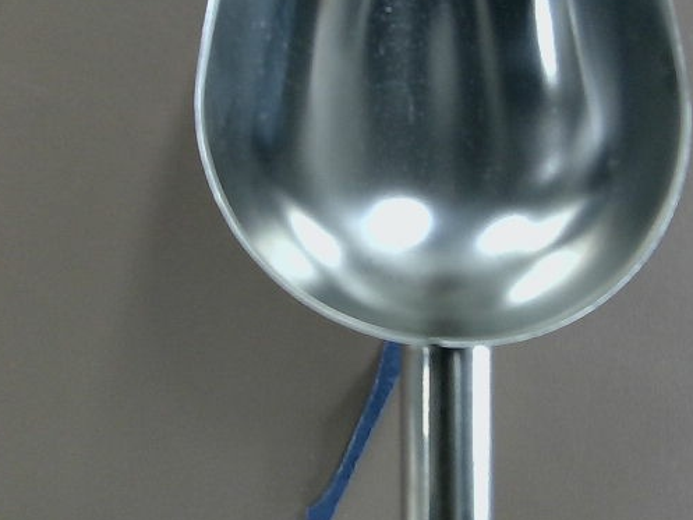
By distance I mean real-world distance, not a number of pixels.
The Euclidean distance from the spot at (218, 108) to the spot at (320, 501) measures 15.7 centimeters.
The Euclidean distance from the spot at (269, 99) to the spot at (407, 108) measures 3.1 centimeters.
The Euclidean distance from the spot at (459, 190) to the spot at (441, 159) measures 0.8 centimeters.
Along the camera's viewing axis, the spot at (407, 108) is 14.2 centimeters out.
The distance from the camera to the spot at (269, 99) is 14.6 centimeters.
Of the spot at (441, 159) and the spot at (320, 501), the more distant from the viewpoint is the spot at (320, 501).
